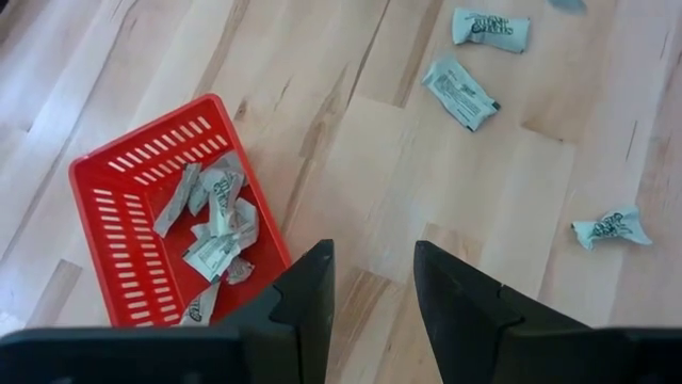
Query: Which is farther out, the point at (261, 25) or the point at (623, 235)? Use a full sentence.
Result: Comparing the point at (261, 25) with the point at (623, 235), the object at greater depth is the point at (261, 25).
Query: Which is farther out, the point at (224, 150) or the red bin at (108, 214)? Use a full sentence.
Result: Comparing the point at (224, 150) with the red bin at (108, 214), the object at greater depth is the point at (224, 150).
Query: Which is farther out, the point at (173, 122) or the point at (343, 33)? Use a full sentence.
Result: Comparing the point at (173, 122) with the point at (343, 33), the object at greater depth is the point at (343, 33).
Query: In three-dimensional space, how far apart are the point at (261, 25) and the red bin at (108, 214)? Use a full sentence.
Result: The 3D distance between the point at (261, 25) and the red bin at (108, 214) comes to 0.199 metres.
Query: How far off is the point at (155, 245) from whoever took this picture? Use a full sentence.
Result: The point at (155, 245) has a depth from the camera of 0.260 metres.
